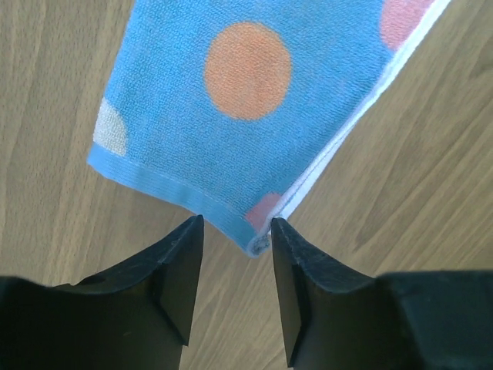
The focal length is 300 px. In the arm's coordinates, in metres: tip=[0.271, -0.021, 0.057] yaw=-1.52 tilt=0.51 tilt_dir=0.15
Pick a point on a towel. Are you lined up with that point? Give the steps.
Towel: pixel (233, 99)
Going straight down, the gripper lands at: (243, 192)
Gap right in the picture ≈ -0.004 m
Gap up in the picture ≈ 0.054 m
Picture right, in the arm's axes = (cos(yaw), sin(yaw)) = (cos(-1.52), sin(-1.52)) = (0.051, -0.999)
Picture up, in the arm's axes = (-sin(yaw), cos(yaw)) = (0.999, 0.051)
Move = gap right × picture right + gap up × picture up = -0.004 × (0.051, -0.999) + 0.054 × (0.999, 0.051) = (0.054, 0.007) m
Target = tip + move = (0.271, -0.021) + (0.054, 0.007) = (0.325, -0.014) m
Length of the move = √(0.054² + 0.007²) = 0.054 m
Lined up (within 0.02 m)? 0.054 ≥ 0.02, so no
